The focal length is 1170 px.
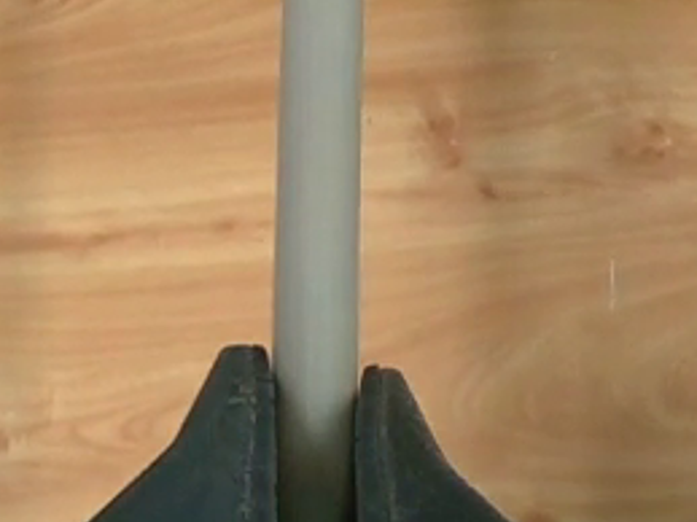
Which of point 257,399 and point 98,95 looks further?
point 98,95

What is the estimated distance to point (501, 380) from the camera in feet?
1.58

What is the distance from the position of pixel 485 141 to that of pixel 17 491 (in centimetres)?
24.7

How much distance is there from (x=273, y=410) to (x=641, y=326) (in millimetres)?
383

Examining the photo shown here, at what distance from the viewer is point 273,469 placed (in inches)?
4.14

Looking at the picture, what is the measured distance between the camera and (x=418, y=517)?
0.09 meters

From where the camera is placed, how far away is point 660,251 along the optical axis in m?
0.49

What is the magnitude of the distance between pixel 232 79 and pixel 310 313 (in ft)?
1.32

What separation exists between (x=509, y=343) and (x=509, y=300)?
1.8 cm

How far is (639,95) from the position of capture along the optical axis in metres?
0.51

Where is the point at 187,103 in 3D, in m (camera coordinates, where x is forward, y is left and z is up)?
(0.520, 0.072, 0.071)

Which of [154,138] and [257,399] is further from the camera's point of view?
[154,138]

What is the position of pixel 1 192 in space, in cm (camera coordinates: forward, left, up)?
(51.5, 15.4, 3.1)

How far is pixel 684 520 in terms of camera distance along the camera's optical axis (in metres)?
0.46

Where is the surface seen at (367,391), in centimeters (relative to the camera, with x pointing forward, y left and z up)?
(13.0, -0.2, -1.4)

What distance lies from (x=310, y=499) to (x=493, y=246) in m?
0.38

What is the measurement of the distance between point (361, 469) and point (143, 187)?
16.42 inches

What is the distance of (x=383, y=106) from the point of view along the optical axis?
51.4cm

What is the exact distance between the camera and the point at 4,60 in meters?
0.53

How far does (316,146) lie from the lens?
136 mm
